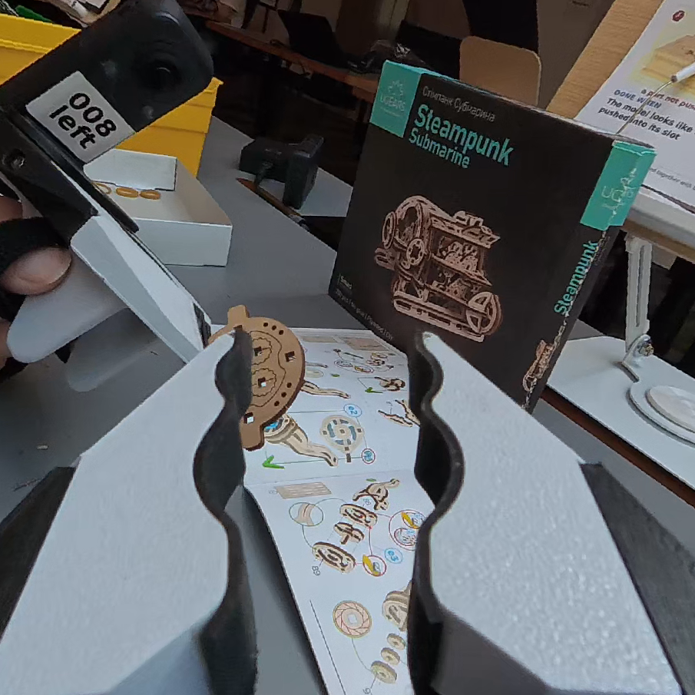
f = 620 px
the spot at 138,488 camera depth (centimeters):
9
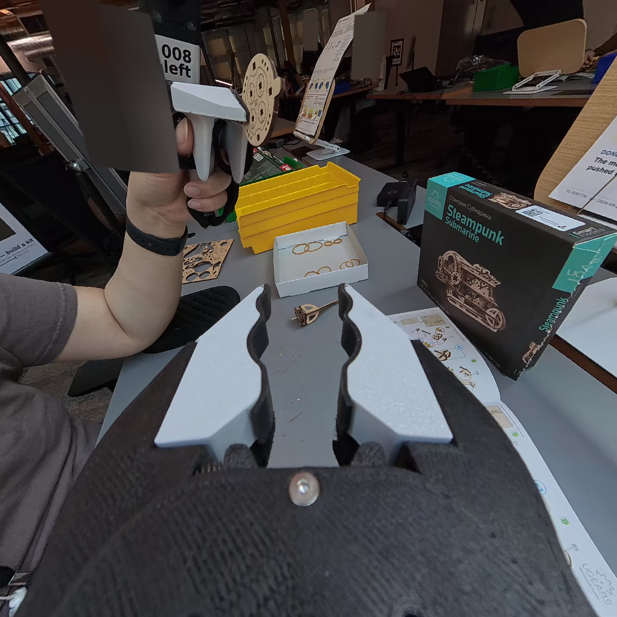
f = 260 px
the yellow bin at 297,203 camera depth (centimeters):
57
